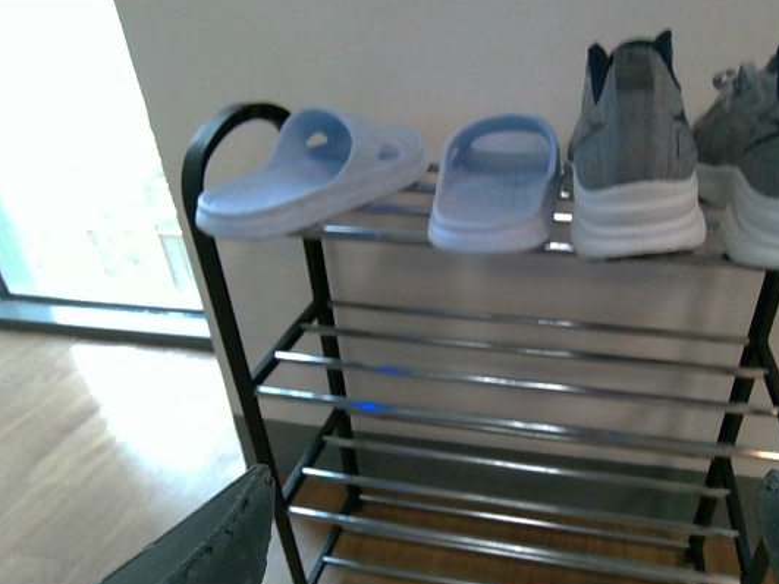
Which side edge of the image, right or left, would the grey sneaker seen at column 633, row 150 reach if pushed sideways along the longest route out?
left
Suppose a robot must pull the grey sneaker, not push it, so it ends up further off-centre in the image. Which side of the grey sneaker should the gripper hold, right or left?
right
